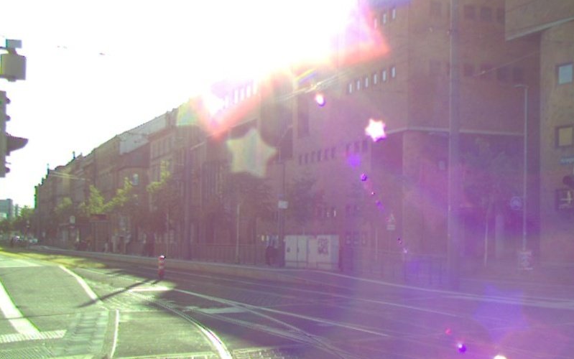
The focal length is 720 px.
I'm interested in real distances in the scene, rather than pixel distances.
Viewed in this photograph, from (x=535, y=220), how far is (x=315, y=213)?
1631 centimetres

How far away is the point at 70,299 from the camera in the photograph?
17943 millimetres

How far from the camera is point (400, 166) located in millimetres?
50259

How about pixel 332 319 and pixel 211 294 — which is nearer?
pixel 332 319

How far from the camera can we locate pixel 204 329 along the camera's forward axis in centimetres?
1217

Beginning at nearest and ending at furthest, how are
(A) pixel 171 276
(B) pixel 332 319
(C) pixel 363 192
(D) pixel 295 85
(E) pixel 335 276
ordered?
(B) pixel 332 319
(E) pixel 335 276
(A) pixel 171 276
(C) pixel 363 192
(D) pixel 295 85

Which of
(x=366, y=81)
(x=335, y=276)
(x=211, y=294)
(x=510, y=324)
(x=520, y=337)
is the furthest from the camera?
(x=366, y=81)

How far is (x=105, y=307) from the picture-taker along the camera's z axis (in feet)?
50.8

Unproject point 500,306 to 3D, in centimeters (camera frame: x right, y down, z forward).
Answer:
(473, 275, 1529)

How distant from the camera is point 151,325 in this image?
12.1m

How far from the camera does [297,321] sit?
12.9 metres

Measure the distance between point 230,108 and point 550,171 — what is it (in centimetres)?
4452

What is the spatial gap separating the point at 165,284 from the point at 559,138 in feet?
77.5

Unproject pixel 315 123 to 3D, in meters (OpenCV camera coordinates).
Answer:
(2.44, -4.37, 57.78)

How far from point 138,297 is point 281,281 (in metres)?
7.32

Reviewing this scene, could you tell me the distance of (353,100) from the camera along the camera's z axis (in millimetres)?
52082

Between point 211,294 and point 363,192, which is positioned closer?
point 211,294

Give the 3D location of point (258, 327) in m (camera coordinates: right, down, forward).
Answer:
(-0.44, 2.43, 12.10)

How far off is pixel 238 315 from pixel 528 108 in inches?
1483

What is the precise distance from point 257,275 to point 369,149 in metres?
24.3

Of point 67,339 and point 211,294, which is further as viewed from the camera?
point 211,294

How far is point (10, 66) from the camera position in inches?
465

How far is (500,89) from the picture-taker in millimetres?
46565
